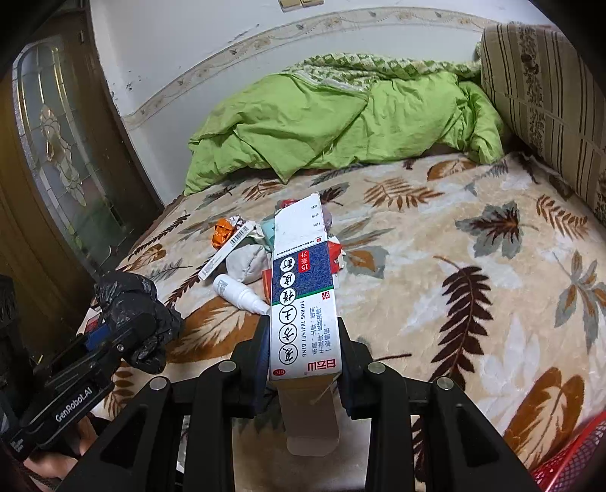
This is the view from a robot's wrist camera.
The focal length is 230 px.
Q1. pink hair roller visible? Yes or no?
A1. No.

Q2. Find the white bottle and give the pixel. Not visible? Then just say "can't see it".
A2. (237, 290)

Q3. Give the pixel coordinates of the leaf-patterned blanket. Not visible? Then just say "can't see it".
A3. (455, 284)

Q4. From pixel (485, 212), how far is the grey wad at (246, 263)? Roughly is fine. Tell me briefly. Not visible? Then just say "can't see it".
A4. Somewhere around 38 cm.

Q5. How far does the camera sit from pixel (285, 286)? Roughly is fine. Tell me briefly.
A5. Around 11 cm.

